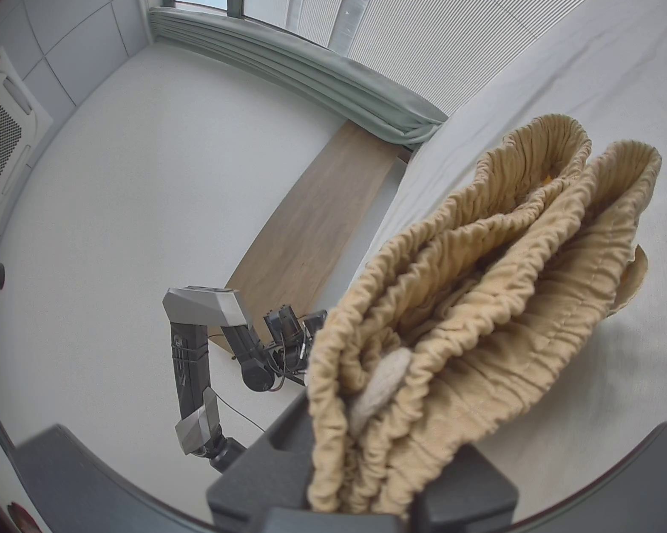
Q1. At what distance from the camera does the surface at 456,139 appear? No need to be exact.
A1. Roughly 67 cm.

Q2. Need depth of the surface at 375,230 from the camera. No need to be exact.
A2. 112 cm, roughly.

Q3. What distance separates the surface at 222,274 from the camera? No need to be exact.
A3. Somewhere near 100 cm.

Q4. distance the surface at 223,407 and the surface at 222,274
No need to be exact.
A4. About 63 cm, straight-line.

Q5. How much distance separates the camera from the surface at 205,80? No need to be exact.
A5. Roughly 112 cm.

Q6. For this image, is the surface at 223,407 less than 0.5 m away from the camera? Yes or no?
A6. No

